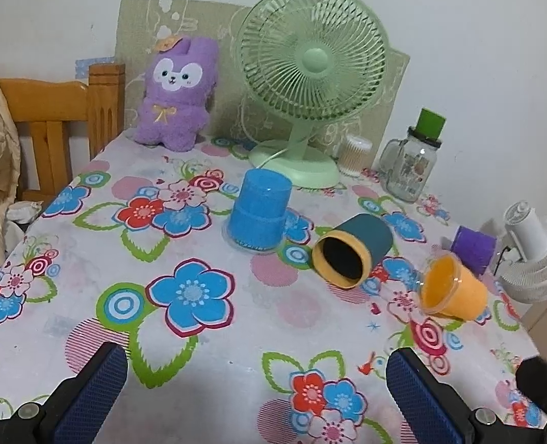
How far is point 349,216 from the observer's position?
1.591ft

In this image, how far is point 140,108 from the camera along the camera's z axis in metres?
0.52

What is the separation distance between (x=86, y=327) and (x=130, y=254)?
101 mm

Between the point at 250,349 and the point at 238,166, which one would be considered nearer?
the point at 250,349

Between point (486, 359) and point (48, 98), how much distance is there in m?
0.89

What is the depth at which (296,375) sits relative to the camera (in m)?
0.24

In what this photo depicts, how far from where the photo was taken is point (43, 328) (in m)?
0.21

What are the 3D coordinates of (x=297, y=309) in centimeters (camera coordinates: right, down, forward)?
(2.5, 8.6, 30.1)

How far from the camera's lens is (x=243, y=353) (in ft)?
0.80

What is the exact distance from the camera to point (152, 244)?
1.075 ft

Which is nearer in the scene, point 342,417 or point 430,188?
point 342,417

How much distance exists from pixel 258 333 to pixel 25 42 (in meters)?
0.77

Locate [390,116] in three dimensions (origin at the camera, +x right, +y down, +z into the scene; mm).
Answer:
(262, -240, 644)

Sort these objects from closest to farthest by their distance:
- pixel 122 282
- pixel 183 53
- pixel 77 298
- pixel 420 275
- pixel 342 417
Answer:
pixel 342 417, pixel 77 298, pixel 122 282, pixel 420 275, pixel 183 53

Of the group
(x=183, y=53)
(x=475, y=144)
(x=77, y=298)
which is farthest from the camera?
(x=475, y=144)

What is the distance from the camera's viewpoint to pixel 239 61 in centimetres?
41.0

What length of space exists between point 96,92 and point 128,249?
1.335 ft

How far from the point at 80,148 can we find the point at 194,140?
307 millimetres

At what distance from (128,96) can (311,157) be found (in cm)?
40.3

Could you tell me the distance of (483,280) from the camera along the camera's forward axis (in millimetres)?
435

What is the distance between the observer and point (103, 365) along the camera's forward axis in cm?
8.3

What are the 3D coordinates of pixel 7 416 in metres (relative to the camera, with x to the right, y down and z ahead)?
(-0.195, 0.137, 0.133)

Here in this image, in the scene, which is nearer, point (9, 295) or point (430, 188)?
point (9, 295)
